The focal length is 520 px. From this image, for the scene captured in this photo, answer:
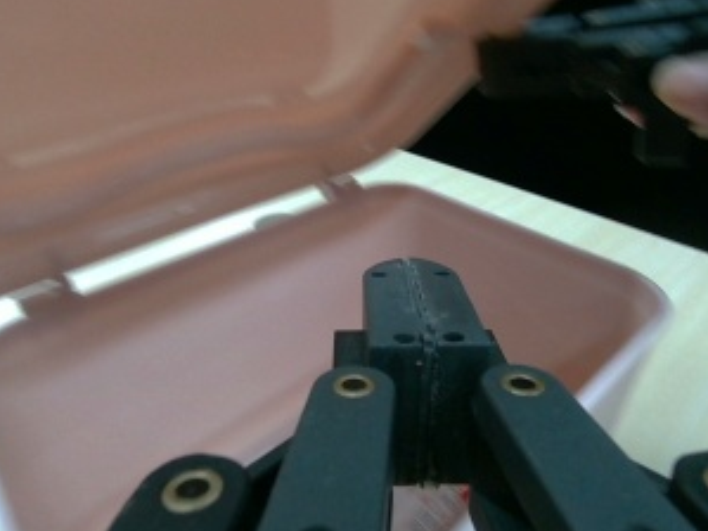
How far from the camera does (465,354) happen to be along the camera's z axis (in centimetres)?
7.5

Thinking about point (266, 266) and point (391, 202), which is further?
point (391, 202)

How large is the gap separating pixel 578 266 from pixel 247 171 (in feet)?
0.504

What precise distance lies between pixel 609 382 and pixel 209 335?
0.560 feet

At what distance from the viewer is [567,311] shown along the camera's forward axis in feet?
0.781

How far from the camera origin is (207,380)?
0.252 meters

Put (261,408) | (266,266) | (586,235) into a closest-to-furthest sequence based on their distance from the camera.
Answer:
(266,266) → (261,408) → (586,235)

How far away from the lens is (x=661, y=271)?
44.4 centimetres

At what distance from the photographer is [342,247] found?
0.285 m

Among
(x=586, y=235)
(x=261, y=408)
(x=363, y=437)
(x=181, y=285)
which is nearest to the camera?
(x=363, y=437)

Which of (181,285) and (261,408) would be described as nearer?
(181,285)

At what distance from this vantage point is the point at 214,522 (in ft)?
0.168

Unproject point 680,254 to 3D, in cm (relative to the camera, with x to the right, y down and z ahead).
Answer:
(30.4, -1.0, 46.9)

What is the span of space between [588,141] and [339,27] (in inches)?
35.50

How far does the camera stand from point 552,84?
20.5 cm

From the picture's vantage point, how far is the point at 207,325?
241 millimetres

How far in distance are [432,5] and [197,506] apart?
0.221 m

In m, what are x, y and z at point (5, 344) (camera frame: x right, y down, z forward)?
(-0.122, 0.028, 0.181)

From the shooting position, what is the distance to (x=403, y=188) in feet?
0.934

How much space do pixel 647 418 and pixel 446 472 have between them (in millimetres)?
288

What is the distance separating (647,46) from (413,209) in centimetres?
14.1

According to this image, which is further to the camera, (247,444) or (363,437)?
(247,444)

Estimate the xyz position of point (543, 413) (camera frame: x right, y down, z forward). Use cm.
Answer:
(2.3, 1.8, 6.2)
